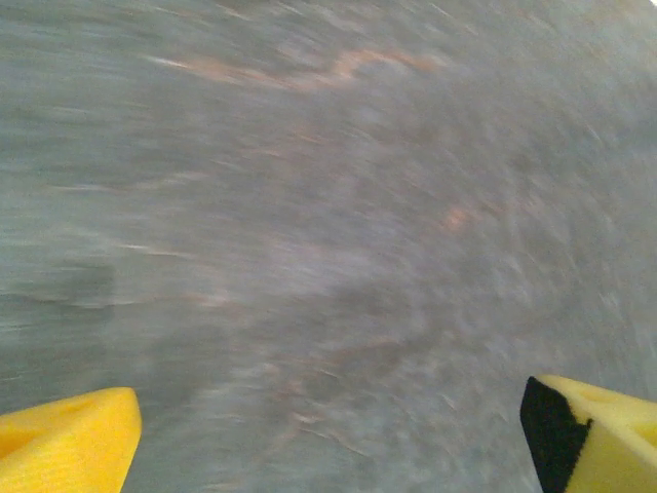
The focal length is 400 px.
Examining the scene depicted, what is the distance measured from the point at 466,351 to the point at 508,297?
0.056 metres

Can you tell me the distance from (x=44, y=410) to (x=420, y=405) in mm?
189

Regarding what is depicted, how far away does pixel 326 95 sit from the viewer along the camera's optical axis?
211 mm

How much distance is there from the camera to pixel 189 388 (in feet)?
0.526

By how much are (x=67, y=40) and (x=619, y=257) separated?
17.23 inches

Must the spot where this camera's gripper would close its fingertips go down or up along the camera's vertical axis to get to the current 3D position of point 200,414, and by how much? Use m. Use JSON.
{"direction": "down", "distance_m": 0.033}

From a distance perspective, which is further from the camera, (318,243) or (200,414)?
(318,243)

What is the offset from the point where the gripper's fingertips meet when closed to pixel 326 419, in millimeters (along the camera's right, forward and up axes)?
(0, 98, -47)

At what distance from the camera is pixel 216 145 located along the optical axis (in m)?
0.177

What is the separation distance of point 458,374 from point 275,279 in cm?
13.2

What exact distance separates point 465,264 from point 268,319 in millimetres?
138

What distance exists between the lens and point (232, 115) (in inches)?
7.18

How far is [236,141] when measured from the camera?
182 millimetres

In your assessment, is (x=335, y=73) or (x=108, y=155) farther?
(x=335, y=73)

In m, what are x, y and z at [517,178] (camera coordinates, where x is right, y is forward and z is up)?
(0.143, 0.295, 0.051)

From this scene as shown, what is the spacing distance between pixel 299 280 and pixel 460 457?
0.148 metres

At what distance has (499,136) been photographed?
0.289 meters

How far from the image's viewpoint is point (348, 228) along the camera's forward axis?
0.688ft

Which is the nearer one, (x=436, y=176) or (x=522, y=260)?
(x=436, y=176)

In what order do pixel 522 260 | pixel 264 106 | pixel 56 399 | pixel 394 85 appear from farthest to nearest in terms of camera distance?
pixel 522 260
pixel 394 85
pixel 264 106
pixel 56 399

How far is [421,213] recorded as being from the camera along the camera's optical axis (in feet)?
0.784

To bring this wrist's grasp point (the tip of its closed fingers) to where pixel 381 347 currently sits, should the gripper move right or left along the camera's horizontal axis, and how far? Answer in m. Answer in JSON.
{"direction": "right", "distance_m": 0.029}

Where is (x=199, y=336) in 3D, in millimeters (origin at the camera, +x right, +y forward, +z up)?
(-51, 165, -36)

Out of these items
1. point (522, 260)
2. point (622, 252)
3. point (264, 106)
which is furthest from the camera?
point (622, 252)

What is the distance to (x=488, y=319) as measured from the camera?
26.1 cm

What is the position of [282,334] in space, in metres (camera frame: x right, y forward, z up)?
(-0.019, 0.184, -0.040)

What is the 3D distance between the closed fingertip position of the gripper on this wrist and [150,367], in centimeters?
9.1
